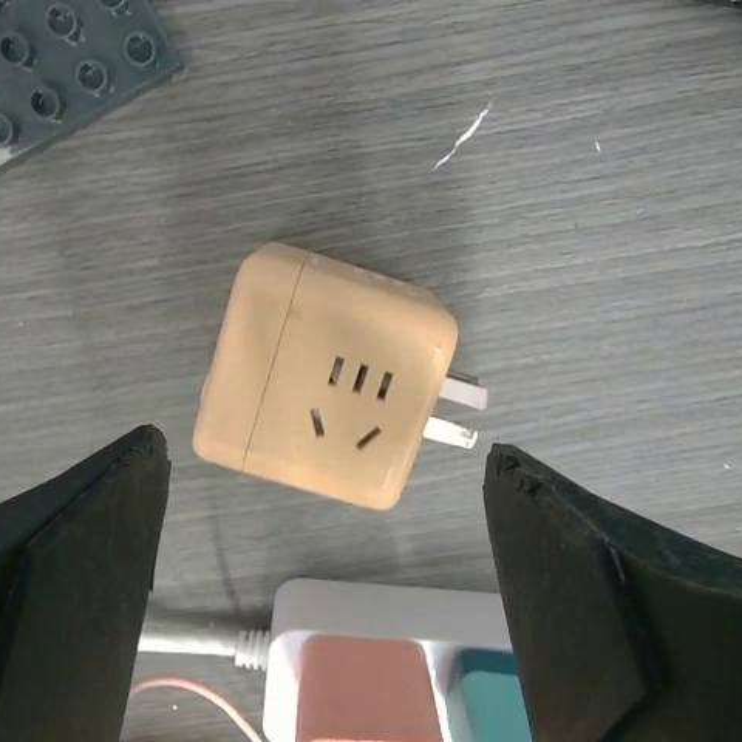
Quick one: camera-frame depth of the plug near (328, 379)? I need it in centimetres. 16.7
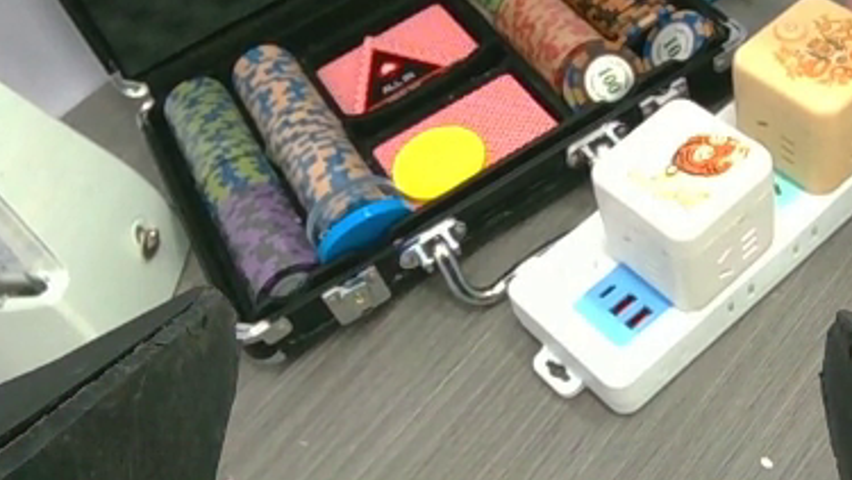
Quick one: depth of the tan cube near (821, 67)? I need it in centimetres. 41.0
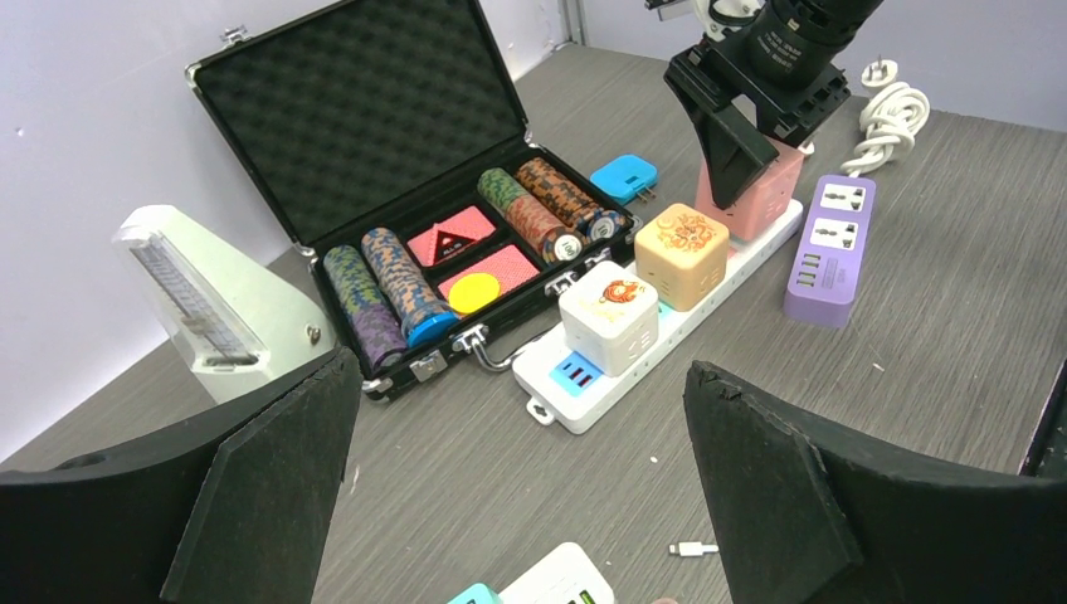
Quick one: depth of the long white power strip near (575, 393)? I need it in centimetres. 42.2
